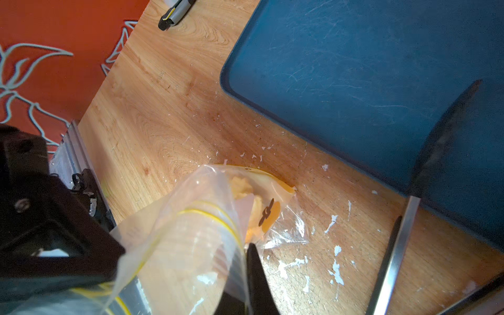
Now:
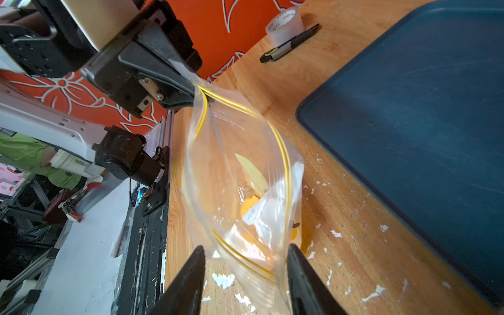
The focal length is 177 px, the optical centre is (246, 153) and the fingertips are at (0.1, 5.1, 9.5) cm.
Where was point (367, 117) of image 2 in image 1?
[286, 68]
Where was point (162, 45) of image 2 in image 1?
out of view
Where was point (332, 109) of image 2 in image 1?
[254, 69]
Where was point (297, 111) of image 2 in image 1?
[222, 80]
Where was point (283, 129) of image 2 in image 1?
[213, 103]
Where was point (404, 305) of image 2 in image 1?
[352, 221]
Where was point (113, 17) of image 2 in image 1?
out of view
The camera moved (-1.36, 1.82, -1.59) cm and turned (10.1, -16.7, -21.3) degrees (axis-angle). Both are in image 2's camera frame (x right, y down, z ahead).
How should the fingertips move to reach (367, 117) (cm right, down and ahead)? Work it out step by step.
In image 1: (286, 68)
Lens distortion: small
Corrected for the turn = (286, 68) rotated by (-10.1, 16.7, 21.3) degrees = (366, 126)
Disparity in y = 126 - 117 = 9 px, too small to triangulate
Estimated depth ≈ 24.2 cm
Right of the camera ≈ 16.6 cm
Down from the camera ≈ -4.7 cm
From the fingertips = (right, down, depth) - fingertips = (16.6, -4.7, 24.2) - (0.1, 5.1, 9.5) = (16.5, -9.8, 14.7) cm
Is that point where the fingertips would close? no
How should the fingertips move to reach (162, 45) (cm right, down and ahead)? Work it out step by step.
In image 1: out of view, so can't triangulate
Estimated depth ≈ 15.1 cm
Right of the camera ≈ -7.2 cm
Down from the camera ≈ -8.7 cm
From the fingertips = (right, down, depth) - fingertips = (-7.2, -8.7, 15.1) - (0.1, 5.1, 9.5) = (-7.3, -13.8, 5.6) cm
Is that point where the fingertips would close? no
